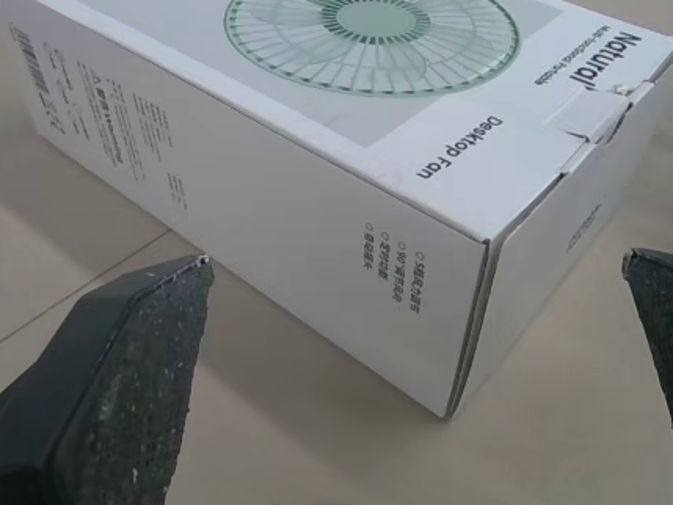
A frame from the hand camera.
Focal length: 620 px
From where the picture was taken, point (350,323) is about 213 mm away.
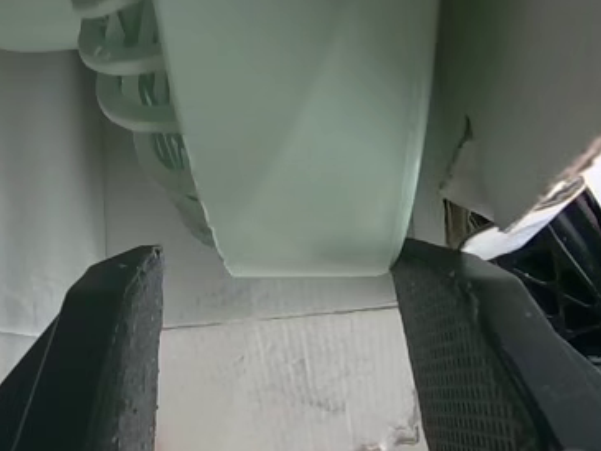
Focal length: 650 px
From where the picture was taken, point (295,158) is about 74 mm away.
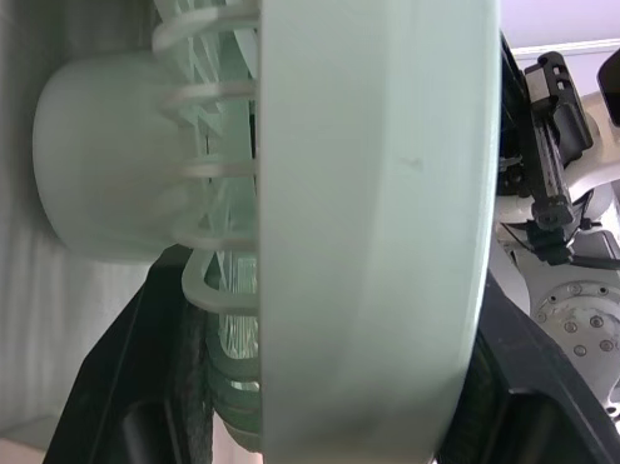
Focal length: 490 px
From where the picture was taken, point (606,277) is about 231 mm away.
